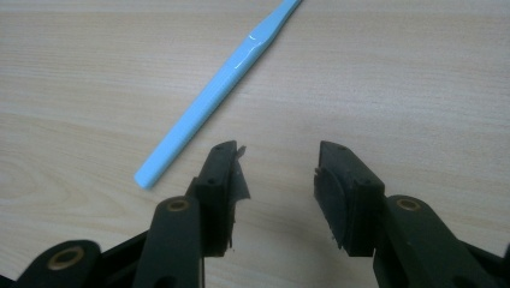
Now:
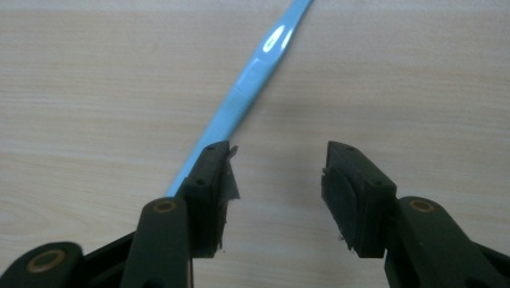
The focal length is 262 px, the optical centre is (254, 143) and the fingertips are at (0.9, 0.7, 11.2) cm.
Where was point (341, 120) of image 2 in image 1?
[321, 102]
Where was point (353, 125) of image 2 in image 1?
[333, 107]
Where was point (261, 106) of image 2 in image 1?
[245, 85]
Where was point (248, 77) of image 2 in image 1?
[236, 58]
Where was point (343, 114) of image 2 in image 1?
[324, 96]
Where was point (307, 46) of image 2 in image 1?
[292, 38]
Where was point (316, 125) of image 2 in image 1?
[298, 106]
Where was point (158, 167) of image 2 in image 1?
[147, 138]
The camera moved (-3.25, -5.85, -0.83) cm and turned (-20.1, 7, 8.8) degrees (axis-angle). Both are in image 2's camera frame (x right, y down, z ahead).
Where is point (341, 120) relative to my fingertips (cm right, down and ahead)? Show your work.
In image 1: (321, 102)
Lens distortion: small
Without the rotation = (321, 102) rotated by (20.1, -7, -8.8) degrees = (279, -9)
Disparity in y = -9 - 120 = -129 px
Pixels from centre = -9 - 143 = -152 px
Depth = (focal length * move down - pixels from centre * move ahead) / disparity = (262 * (-5.85) - (-152) * (-0.83)) / (-129) = (-1532.7 - 126.16) / (-129) = -1658.86 / (-129) = 12.9 cm
Right of the camera = (x - centre x) * depth / focal length = (341 - 254) * 12.9 / 262 = 4.3 cm
Down from the camera = (y - centre y) * depth / focal length = (120 - 143) * 12.9 / 262 = -1.1 cm
From the fingertips = (right, down, depth) - fingertips = (4.3, -1.1, 12.9) - (0.9, 0.7, 11.2) = (3.4, -1.8, 1.7) cm
Is that point where the fingertips would close? no
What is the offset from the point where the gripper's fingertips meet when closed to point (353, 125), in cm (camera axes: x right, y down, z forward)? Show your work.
In image 1: (333, 107)
Lens distortion: small
Without the rotation = (333, 107) rotated by (20.1, -7, -8.8) degrees = (292, -4)
Disparity in y = -4 - 125 = -129 px
Pixels from centre = -4 - 143 = -147 px
Depth = (focal length * move down - pixels from centre * move ahead) / disparity = (262 * (-5.85) - (-147) * (-0.83)) / (-129) = (-1532.7 - 122.01) / (-129) = -1654.71 / (-129) = 12.8 cm
Right of the camera = (x - centre x) * depth / focal length = (353 - 254) * 12.8 / 262 = 4.8 cm
Down from the camera = (y - centre y) * depth / focal length = (125 - 143) * 12.8 / 262 = -0.9 cm
From the fingertips = (right, down, depth) - fingertips = (4.8, -0.9, 12.8) - (0.9, 0.7, 11.2) = (3.9, -1.6, 1.6) cm
Is that point where the fingertips would close? no
